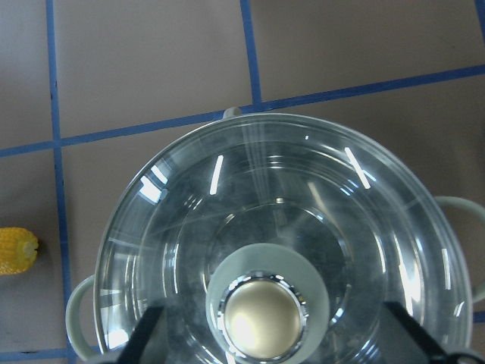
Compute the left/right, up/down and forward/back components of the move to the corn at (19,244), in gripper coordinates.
255 mm left, then 29 mm down, then 215 mm forward.
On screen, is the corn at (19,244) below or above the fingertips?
Above.
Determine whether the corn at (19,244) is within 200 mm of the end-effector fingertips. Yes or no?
No.
